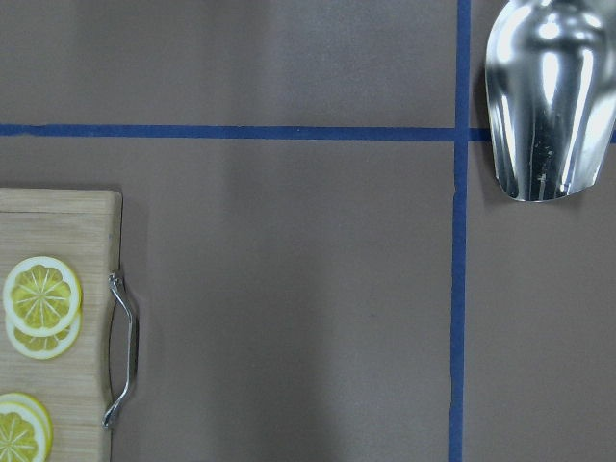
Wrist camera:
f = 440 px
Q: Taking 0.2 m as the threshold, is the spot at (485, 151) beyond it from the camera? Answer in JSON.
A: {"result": true}
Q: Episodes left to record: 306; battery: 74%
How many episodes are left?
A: 306 episodes
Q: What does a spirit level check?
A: It checks whether a surface is level or upright.
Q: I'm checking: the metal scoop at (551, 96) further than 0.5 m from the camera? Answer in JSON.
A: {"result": false}
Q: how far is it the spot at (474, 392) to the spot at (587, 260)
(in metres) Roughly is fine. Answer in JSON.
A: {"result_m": 0.13}
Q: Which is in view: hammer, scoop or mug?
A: Scoop
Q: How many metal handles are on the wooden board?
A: One handle
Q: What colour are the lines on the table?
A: Blue
